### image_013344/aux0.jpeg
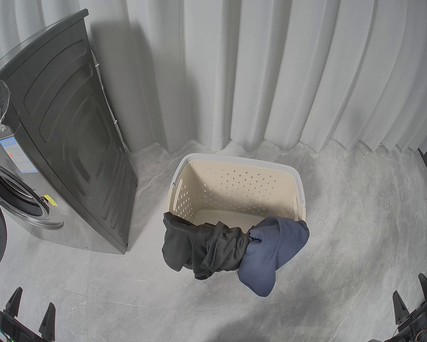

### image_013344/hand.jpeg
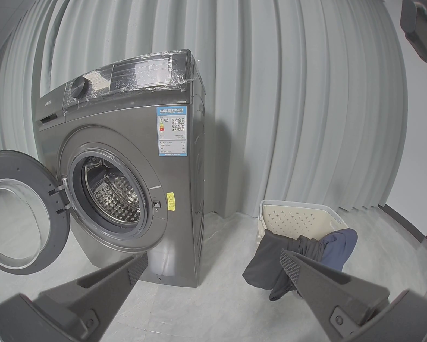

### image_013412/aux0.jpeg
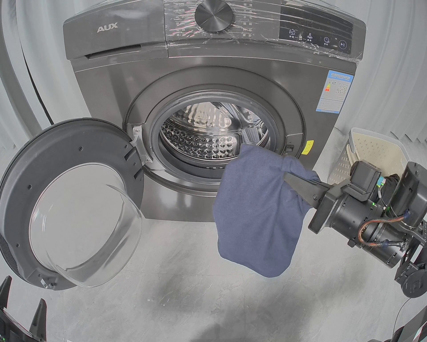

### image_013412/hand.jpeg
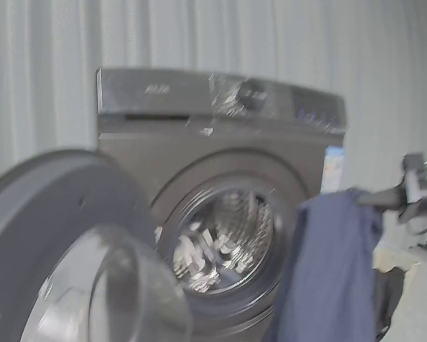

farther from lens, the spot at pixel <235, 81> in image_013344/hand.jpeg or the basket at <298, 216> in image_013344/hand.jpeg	spot at pixel <235, 81> in image_013344/hand.jpeg
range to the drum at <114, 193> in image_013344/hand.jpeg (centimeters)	65.1
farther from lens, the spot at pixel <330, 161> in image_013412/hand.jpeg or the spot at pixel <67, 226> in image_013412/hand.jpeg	spot at pixel <330, 161> in image_013412/hand.jpeg
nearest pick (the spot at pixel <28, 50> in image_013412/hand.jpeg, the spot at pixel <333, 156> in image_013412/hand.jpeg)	spot at pixel <333, 156> in image_013412/hand.jpeg
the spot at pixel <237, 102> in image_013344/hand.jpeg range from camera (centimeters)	77.0
